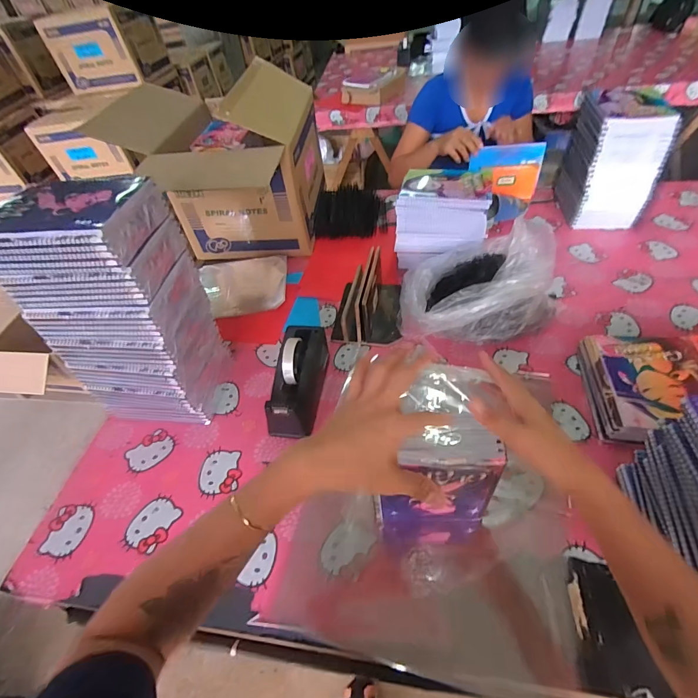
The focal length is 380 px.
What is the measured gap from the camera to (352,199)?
1169 millimetres

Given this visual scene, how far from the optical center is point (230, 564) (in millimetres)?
330

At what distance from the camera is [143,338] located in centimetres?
57.6

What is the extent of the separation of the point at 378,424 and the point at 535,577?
0.389m

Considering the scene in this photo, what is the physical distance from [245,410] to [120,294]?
325 mm

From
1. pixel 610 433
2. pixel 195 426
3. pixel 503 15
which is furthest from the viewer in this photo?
pixel 503 15

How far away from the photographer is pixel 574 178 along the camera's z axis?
1049 mm

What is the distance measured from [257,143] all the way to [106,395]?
870 mm

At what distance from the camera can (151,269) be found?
0.545 metres

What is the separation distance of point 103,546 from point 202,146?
3.431 ft

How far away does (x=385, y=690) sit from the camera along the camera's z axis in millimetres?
1151

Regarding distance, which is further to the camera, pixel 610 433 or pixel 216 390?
pixel 216 390

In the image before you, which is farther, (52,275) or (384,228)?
(384,228)

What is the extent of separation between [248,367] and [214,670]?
1039 mm

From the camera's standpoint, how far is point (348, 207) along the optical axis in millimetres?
1154

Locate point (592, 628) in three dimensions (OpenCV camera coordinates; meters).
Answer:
(0.305, 0.350, 0.480)

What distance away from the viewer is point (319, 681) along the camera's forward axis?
1.181 meters

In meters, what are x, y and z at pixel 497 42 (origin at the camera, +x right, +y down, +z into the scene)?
(0.418, -0.863, 1.080)

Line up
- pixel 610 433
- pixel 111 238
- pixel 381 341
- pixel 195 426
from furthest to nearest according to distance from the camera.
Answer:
pixel 381 341 > pixel 195 426 > pixel 610 433 > pixel 111 238

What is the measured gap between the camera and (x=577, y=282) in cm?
90.5

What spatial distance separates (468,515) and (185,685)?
1.182 metres

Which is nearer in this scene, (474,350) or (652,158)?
(474,350)

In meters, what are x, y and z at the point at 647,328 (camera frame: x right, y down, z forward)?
(0.615, -0.043, 0.790)
